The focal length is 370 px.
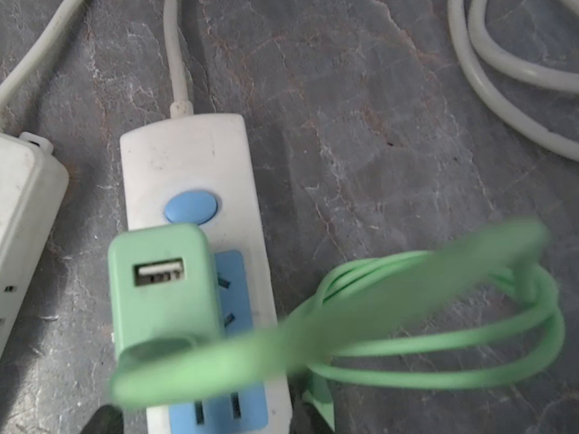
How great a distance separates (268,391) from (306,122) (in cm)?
11.2

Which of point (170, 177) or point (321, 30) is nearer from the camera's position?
point (170, 177)

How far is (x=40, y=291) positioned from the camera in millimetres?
145

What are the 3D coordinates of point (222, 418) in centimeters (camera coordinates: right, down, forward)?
(-2.3, 6.5, 12.3)

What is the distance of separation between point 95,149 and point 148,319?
11.1 cm

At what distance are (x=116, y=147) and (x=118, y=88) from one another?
0.03 meters

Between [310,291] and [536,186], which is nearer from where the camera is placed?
[310,291]

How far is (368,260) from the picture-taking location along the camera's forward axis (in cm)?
16.2

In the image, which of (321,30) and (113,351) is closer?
(113,351)

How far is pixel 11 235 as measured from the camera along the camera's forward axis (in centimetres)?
12.1

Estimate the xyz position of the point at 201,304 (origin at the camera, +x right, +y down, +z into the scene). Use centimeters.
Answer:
(-2.1, 2.0, 8.6)

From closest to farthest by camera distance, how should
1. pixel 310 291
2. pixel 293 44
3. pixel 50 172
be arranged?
pixel 50 172 < pixel 310 291 < pixel 293 44

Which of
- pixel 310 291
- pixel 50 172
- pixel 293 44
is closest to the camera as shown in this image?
pixel 50 172

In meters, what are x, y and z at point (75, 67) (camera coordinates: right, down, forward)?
(-0.107, -0.071, 0.166)

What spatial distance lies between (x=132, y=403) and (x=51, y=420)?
10.1 cm

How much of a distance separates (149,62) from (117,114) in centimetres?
3.0

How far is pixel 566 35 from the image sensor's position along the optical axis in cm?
20.8

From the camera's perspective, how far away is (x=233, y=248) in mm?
135

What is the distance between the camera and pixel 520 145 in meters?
0.19

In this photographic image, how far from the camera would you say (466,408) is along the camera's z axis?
16.7cm

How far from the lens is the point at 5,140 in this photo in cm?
12.5

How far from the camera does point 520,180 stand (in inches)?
7.48

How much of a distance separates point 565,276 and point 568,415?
0.05m
